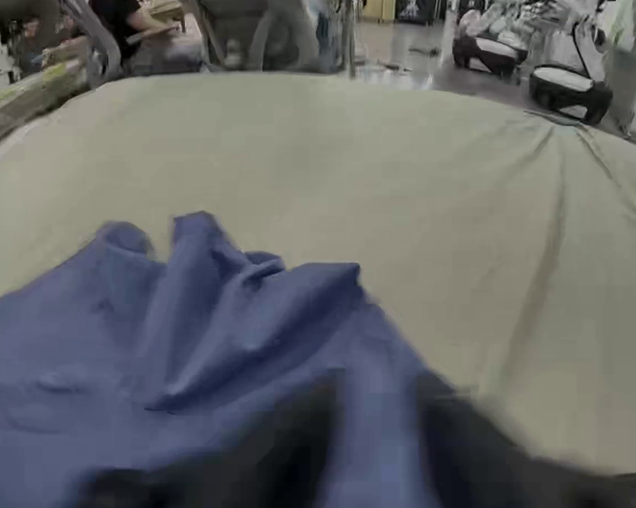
Pixel (282, 114) has a depth from the camera of 53.5 cm.
Of pixel (313, 181) and pixel (448, 58), the one farther from the camera is pixel (448, 58).
Of pixel (593, 229) and pixel (337, 343), nearest the camera position is pixel (337, 343).
The image puts pixel (525, 100) at a depth of 203.0 cm.
The camera is separated from pixel (176, 124) by 55.0 cm.
